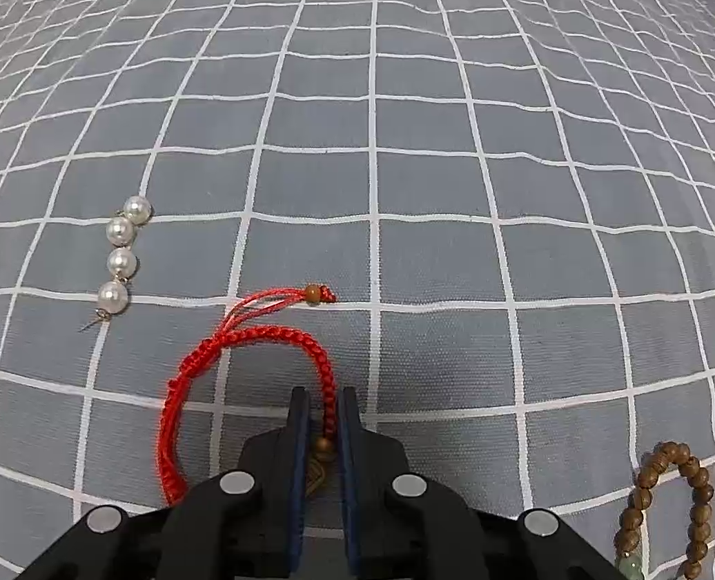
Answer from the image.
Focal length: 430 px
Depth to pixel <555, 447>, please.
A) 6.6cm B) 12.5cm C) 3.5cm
B
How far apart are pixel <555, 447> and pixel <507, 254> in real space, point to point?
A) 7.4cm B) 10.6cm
A
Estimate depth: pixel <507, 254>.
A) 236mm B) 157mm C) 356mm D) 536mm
B
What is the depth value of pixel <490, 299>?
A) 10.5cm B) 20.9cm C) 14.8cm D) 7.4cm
C
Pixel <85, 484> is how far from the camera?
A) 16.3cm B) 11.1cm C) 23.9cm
B
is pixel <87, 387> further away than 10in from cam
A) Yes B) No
B
